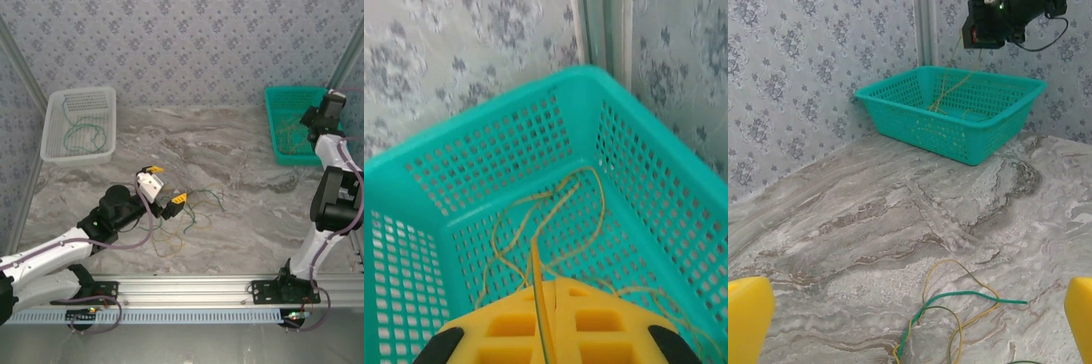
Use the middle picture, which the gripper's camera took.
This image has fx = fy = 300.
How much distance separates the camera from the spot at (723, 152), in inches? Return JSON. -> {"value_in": 9.3}
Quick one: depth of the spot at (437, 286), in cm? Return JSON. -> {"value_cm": 28.2}
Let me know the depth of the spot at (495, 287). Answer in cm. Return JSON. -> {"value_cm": 29.2}
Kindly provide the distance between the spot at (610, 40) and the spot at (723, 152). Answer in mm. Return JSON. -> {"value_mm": 149}
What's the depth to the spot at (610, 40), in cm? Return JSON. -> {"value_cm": 28.7}
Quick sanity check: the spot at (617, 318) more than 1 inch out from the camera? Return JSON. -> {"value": true}
